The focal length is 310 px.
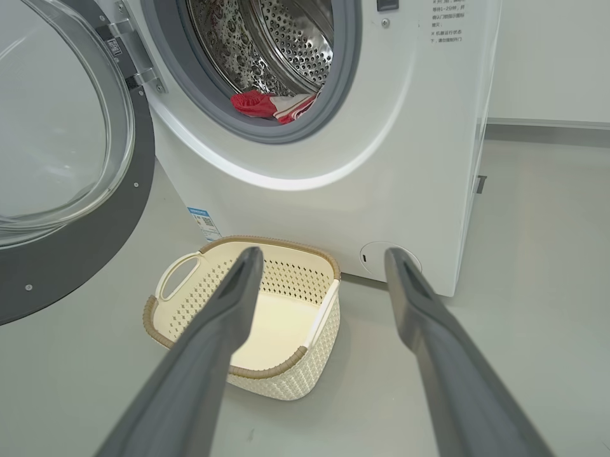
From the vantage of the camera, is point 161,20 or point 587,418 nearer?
point 587,418

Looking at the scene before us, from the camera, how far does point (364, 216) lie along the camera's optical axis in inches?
19.46

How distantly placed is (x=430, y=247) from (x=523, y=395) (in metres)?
0.241

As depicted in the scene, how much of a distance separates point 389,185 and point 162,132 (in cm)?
42.0

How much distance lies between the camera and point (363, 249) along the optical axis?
542 mm

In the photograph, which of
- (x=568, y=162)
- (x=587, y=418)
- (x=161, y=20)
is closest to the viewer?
(x=587, y=418)

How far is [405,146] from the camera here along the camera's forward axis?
0.395 meters

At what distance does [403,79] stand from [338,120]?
102mm

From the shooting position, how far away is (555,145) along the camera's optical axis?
0.843m

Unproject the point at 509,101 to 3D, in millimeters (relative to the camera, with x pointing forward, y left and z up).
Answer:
(807, -528, 328)

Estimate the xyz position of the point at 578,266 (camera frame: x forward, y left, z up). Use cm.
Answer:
(53.9, -49.6, -6.9)

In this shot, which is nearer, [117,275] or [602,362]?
[602,362]

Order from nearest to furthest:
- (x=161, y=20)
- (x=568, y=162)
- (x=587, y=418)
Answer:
(x=587, y=418), (x=161, y=20), (x=568, y=162)

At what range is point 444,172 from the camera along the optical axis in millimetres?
392

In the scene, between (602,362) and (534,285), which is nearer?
(602,362)

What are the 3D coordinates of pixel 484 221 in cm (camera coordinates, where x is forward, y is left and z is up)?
(67.7, -39.5, 1.6)

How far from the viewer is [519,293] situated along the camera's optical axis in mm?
524

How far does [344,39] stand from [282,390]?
0.457 meters

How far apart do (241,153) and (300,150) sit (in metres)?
0.119

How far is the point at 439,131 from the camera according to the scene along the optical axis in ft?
1.199

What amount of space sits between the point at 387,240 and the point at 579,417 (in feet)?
1.135

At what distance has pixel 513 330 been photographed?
0.476 metres

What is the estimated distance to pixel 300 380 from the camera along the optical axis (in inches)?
16.37
